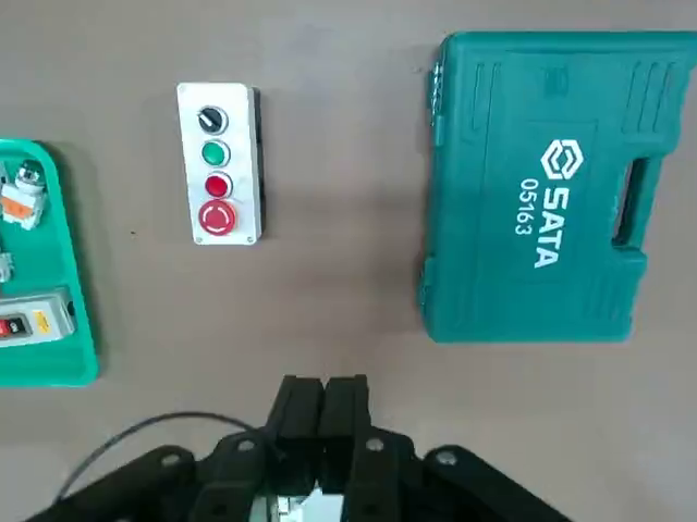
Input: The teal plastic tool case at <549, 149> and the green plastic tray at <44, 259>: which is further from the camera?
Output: The green plastic tray.
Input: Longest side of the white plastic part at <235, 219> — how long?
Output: 16.7 centimetres.
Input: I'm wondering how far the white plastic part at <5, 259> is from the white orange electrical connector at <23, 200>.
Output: 9.9 centimetres.
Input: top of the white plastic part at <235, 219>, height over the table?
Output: 8.8 centimetres.
